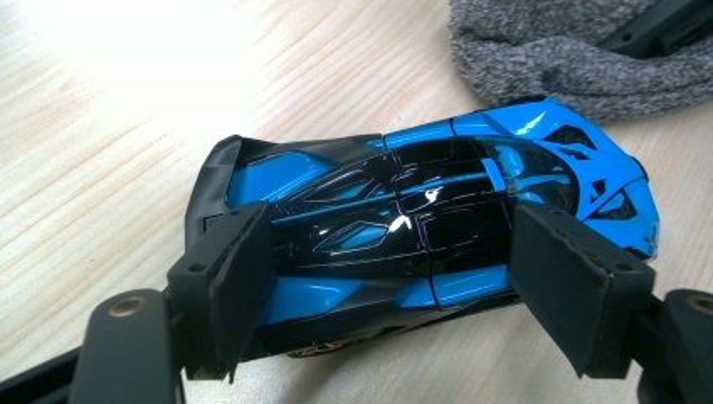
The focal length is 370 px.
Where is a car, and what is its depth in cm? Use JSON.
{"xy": [392, 202], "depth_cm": 10.8}
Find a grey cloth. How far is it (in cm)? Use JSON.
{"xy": [528, 54], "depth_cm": 14.4}
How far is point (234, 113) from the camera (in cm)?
16.8
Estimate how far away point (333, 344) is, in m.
0.104
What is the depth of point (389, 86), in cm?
17.3
